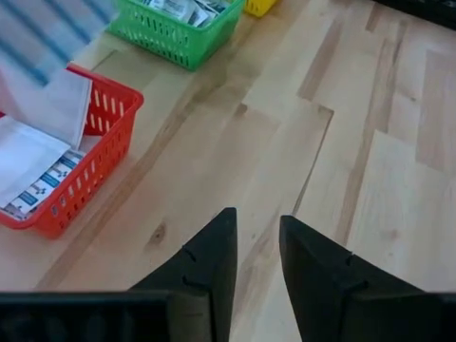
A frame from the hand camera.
### Sighting down the gripper, is the green bin @ (186, 44) within 4 cm of that line? Answer yes or no.
No.

### How far past the fingertips, in the pointing direction, is the green bin @ (186, 44)? Give it in centimeters. Digits only.
21.3

### left or right of the jaws: the blue-striped packet @ (39, 191)
left

### how much further does the gripper need to advance to be level with the blue-striped packet @ (39, 191)
Give it in centimeters. Digits only.
8.9

